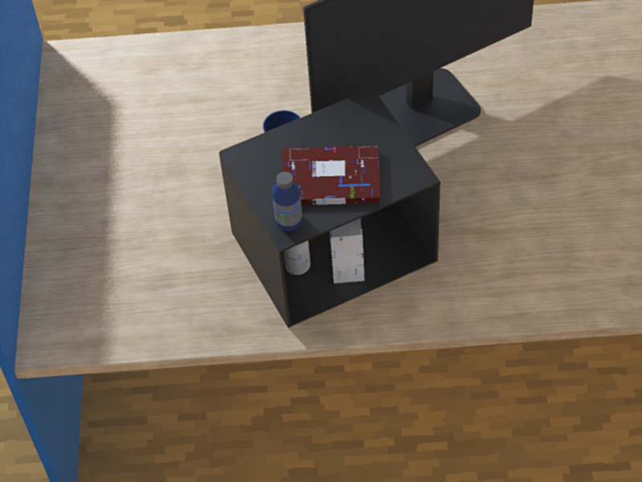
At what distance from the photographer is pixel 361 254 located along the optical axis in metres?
2.885

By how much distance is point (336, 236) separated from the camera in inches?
111.63

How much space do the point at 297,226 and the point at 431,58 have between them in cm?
60.7

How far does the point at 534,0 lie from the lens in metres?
4.359

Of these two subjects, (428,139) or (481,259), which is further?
(428,139)

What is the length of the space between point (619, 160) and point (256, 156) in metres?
0.832

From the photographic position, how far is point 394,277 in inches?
116.65

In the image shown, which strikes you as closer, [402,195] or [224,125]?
[402,195]

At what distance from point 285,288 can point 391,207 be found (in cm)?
38.8

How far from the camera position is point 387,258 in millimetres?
2993

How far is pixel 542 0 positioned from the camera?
4358 millimetres

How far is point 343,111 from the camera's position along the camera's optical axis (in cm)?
289.7

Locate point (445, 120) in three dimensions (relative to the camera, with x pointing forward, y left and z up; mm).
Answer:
(3205, -279, 268)

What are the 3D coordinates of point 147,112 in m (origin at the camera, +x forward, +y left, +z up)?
(3.275, 0.397, 0.292)

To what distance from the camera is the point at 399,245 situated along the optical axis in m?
3.011

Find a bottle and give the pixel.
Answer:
(286, 202)

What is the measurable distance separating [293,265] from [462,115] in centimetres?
56.6
